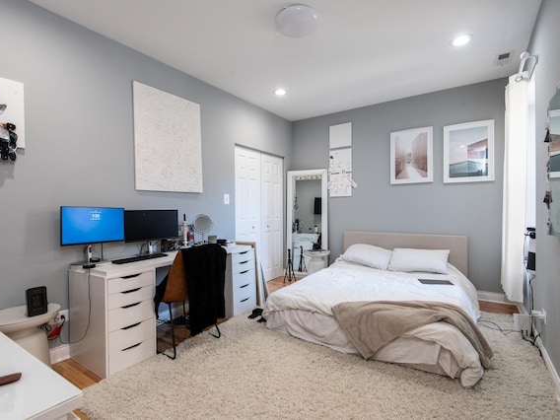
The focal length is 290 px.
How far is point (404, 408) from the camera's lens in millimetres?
1782

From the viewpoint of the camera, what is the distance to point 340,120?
16.1 feet

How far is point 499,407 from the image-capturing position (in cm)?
177

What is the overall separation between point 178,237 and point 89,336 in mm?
1253

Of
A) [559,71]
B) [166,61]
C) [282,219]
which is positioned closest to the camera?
[559,71]

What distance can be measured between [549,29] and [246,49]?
251cm

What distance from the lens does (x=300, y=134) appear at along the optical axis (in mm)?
5397

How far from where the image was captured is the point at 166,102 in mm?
3268

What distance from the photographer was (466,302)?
271 centimetres

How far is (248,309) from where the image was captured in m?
3.58

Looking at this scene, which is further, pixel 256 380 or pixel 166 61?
pixel 166 61

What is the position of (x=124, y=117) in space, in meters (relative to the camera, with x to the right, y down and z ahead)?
(-1.54, -0.92, 2.91)

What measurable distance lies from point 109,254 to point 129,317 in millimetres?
748

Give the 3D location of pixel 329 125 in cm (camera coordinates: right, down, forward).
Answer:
(87, -147, 504)

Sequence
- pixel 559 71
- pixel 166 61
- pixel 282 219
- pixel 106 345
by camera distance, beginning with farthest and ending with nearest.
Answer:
pixel 282 219, pixel 166 61, pixel 106 345, pixel 559 71

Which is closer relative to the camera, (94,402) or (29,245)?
(94,402)

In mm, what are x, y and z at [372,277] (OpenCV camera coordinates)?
(1075, 786, 3370)

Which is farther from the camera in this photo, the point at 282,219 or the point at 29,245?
the point at 282,219

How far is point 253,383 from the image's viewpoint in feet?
6.81

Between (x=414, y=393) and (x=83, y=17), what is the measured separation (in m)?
3.90

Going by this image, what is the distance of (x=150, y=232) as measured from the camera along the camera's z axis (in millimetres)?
2970

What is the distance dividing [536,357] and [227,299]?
2888 millimetres

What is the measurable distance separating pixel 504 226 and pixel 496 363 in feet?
5.63
